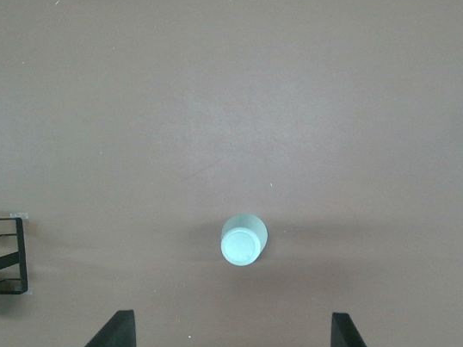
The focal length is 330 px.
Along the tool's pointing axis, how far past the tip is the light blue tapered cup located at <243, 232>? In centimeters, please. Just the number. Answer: 30.7
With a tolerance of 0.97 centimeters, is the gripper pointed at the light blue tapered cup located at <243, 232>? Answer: no
